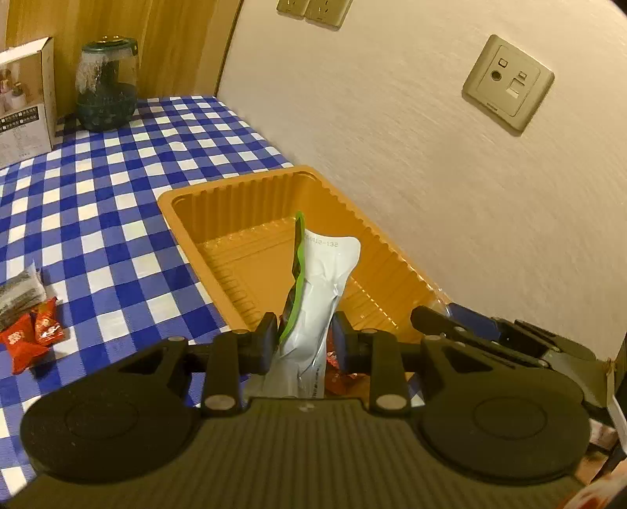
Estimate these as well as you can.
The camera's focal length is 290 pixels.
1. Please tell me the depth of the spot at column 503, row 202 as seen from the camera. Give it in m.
0.271 m
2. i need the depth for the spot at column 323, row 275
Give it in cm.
15.8 cm
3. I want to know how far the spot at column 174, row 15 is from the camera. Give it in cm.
40.3 cm
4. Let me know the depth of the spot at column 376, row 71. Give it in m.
0.334 m
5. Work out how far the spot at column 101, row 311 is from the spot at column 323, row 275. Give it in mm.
219 mm
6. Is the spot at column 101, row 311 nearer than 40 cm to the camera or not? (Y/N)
Y
